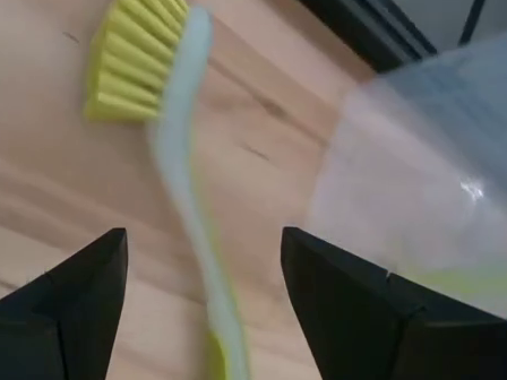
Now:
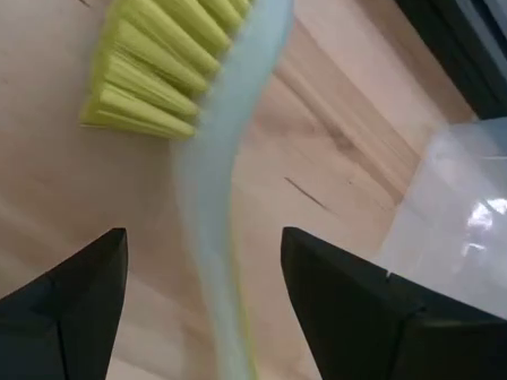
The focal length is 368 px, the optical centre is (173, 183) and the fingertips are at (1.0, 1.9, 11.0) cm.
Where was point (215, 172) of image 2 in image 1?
[178, 140]
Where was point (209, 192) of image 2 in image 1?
[176, 155]
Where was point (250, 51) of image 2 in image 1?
[185, 57]
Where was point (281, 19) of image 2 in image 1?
[205, 34]
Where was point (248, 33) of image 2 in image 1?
[183, 46]
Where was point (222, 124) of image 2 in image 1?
[176, 109]
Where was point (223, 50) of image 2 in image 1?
[170, 60]
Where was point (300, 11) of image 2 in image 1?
[223, 18]
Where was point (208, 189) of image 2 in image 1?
[175, 152]
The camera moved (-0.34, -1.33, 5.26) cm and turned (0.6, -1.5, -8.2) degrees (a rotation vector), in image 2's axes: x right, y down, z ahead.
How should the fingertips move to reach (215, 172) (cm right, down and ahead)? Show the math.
In image 1: (178, 140)
Lens distortion: small
Without the rotation = (178, 140) rotated by (-0.6, 1.5, 8.2) degrees = (193, 146)
Disparity in y = 146 - 172 = -26 px
Pixels from centre = 146 - 183 = -37 px
Depth = (focal length · move down - pixels from centre · move ahead) / disparity = (368 · (-1.33) - (-37) · 5.26) / (-26) = (-489.44 - (-194.62)) / (-26) = -294.82 / (-26) = 11.3 cm
Right of the camera = (x - centre x) · depth / focal length = (215 - 173) · 11.3 / 368 = 1.3 cm
Down from the camera = (y - centre y) · depth / focal length = (172 - 183) · 11.3 / 368 = -0.3 cm
Offset = (right, down, depth) - fingertips = (1.3, -0.3, 11.3) - (1.0, 1.9, 11.0) = (0.3, -2.2, 0.3) cm
Between the fingers? no
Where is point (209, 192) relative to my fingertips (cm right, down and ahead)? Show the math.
In image 1: (176, 155)
Lens distortion: small
Without the rotation = (176, 155) rotated by (-0.6, 1.5, 8.2) degrees = (189, 160)
Disparity in y = 160 - 192 = -32 px
Pixels from centre = 160 - 183 = -23 px
Depth = (focal length · move down - pixels from centre · move ahead) / disparity = (368 · (-1.33) - (-23) · 5.26) / (-32) = (-489.44 - (-120.98)) / (-32) = -368.46 / (-32) = 11.5 cm
Right of the camera = (x - centre x) · depth / focal length = (209 - 173) · 11.5 / 368 = 1.1 cm
Down from the camera = (y - centre y) · depth / focal length = (192 - 183) · 11.5 / 368 = 0.3 cm
Offset = (right, down, depth) - fingertips = (1.1, 0.3, 11.5) - (1.0, 1.9, 11.0) = (0.1, -1.6, 0.5) cm
Between the fingers? maybe
